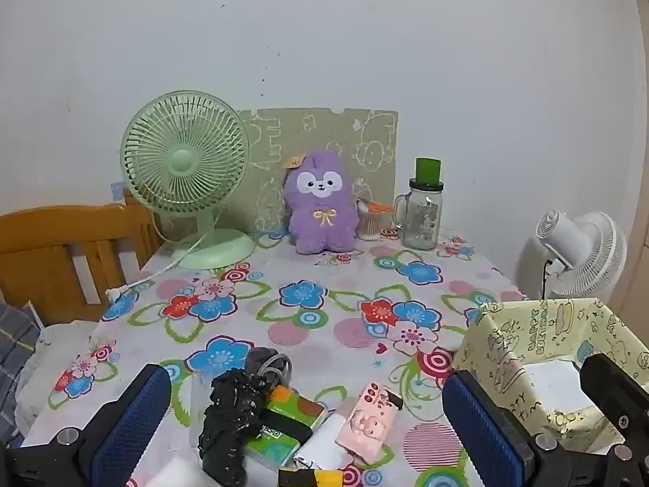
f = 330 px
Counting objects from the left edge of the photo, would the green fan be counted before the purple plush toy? yes
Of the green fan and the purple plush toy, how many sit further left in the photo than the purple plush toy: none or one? one
